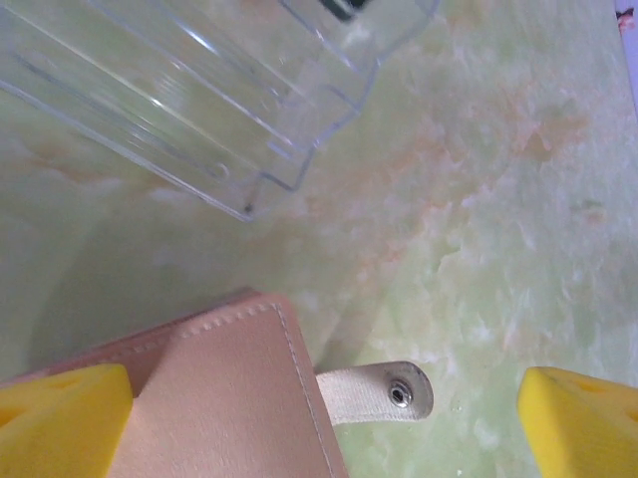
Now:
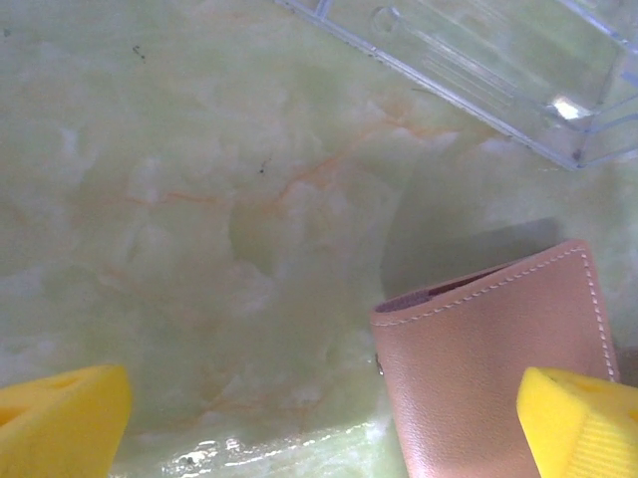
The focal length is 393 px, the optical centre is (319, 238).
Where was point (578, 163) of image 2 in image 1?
[250, 215]
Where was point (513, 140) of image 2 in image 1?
[185, 191]
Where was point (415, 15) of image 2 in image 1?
[77, 68]
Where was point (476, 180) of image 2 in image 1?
[141, 225]
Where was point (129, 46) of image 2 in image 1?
out of view
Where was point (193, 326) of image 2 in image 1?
out of view
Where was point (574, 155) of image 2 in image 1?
[246, 209]
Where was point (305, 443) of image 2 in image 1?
out of view
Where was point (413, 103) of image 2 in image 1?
[69, 147]
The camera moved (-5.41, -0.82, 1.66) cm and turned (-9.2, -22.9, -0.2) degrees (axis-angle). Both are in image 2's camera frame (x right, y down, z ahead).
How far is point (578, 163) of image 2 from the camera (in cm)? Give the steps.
Same point in image 1: (250, 215)
Lens distortion: small
Corrected for the turn = (250, 215) rotated by (9.2, 22.9, 0.2) degrees = (410, 149)
Shift in x = 410 - 578 = -168 px
Pixels from centre = 410 - 319 = 91 px
Depth = (focal length · move right - pixels from centre · move ahead) / shift = (393 · (-5.41) - 91 · 1.66) / (-168) = (-2126.13 - 151.06) / (-168) = -2277.19 / (-168) = 13.6 cm
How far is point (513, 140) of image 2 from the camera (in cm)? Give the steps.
Same point in image 1: (185, 191)
Lens distortion: small
Corrected for the turn = (185, 191) rotated by (9.2, 22.9, 0.2) degrees = (346, 128)
Shift in x = 346 - 513 = -167 px
Pixels from centre = 346 - 319 = 27 px
Depth = (focal length · move right - pixels from centre · move ahead) / shift = (393 · (-5.41) - 27 · 1.66) / (-167) = (-2126.13 - 44.82) / (-167) = -2170.95 / (-167) = 13.0 cm
